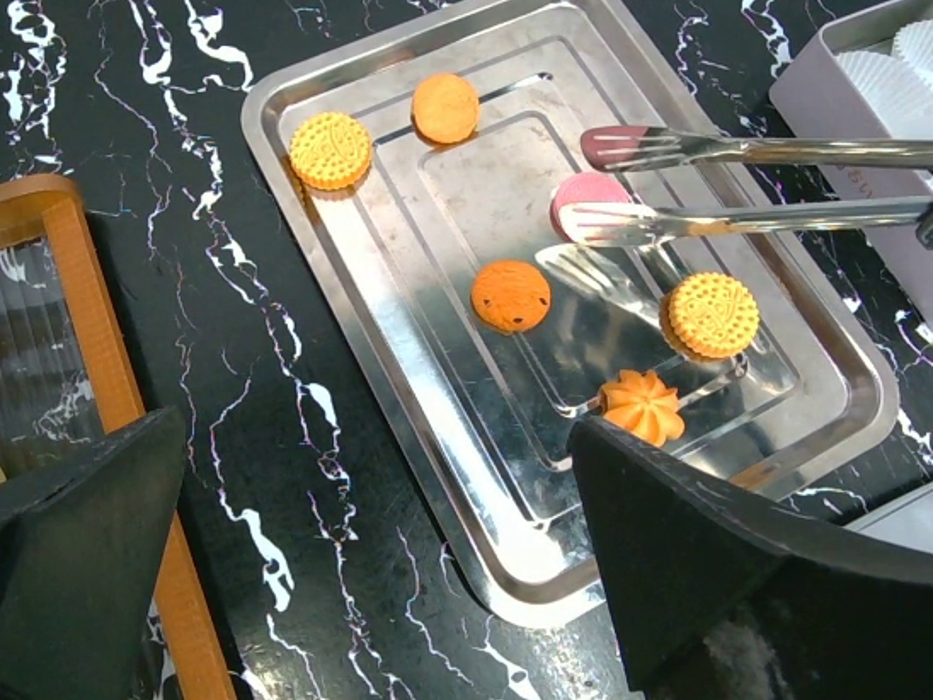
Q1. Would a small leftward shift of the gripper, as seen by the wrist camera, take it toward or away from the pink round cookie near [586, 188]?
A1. away from

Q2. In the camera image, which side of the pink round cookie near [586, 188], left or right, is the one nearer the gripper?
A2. left

